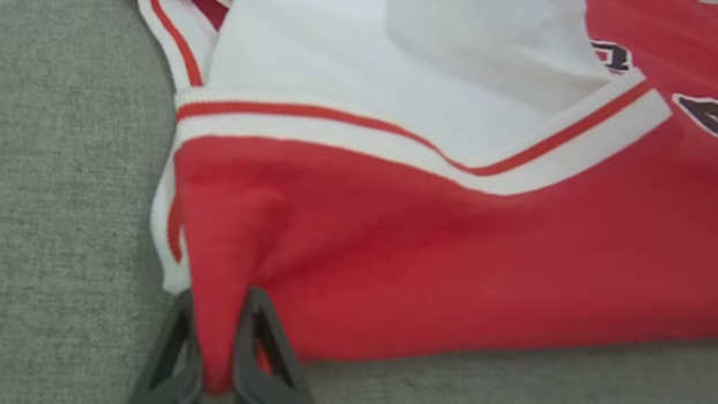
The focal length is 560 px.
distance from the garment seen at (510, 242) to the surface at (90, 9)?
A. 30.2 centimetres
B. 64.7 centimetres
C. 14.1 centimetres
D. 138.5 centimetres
C
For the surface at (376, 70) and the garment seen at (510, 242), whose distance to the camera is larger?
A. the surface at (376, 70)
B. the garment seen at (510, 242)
A
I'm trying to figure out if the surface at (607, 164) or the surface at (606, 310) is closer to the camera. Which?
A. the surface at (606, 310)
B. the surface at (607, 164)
A
